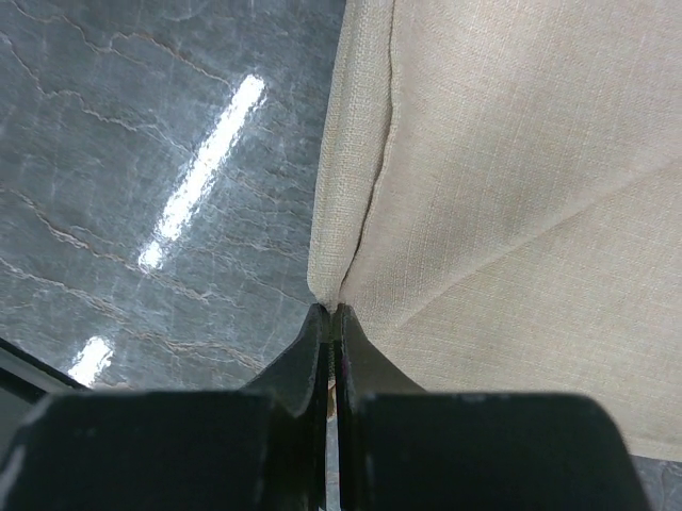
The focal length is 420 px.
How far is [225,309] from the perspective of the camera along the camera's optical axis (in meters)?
0.195

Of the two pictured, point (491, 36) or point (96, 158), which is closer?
point (491, 36)

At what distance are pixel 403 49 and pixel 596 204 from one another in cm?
10.2

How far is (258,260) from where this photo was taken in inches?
7.42

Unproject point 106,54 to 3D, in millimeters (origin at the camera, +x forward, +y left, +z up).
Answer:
(167, 94, 82)

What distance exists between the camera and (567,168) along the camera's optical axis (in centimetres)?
16.7

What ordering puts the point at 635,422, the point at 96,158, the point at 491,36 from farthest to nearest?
the point at 635,422, the point at 96,158, the point at 491,36

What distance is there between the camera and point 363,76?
0.152 metres

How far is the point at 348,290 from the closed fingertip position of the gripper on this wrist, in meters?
0.029

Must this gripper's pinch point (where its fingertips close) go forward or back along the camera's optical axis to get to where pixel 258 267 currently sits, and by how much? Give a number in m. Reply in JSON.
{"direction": "forward", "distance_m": 0.040}

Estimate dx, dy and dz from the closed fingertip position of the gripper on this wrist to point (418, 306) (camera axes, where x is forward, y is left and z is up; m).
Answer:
(0.035, -0.037, -0.001)

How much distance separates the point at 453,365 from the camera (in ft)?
0.635

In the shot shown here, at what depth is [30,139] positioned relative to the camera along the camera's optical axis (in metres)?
0.175

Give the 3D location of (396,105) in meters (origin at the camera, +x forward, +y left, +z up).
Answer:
(0.158, -0.022, 0.057)

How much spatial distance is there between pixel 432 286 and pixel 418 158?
0.055 m

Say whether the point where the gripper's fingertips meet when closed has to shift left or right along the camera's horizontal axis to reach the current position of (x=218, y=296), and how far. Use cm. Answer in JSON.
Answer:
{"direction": "left", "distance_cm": 5.4}

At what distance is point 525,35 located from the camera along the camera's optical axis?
15.6 cm

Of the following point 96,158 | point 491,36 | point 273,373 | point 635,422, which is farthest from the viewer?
point 635,422

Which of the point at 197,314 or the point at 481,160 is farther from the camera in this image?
the point at 197,314

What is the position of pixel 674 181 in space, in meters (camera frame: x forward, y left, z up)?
(0.171, -0.139, 0.031)

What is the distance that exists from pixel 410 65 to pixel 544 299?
11.5 cm

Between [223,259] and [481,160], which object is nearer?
[481,160]

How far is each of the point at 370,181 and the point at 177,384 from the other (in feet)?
0.451

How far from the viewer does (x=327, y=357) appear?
0.327 ft

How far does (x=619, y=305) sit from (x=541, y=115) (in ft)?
0.309

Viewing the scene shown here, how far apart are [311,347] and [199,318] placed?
0.365 feet

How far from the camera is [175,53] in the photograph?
16.7cm
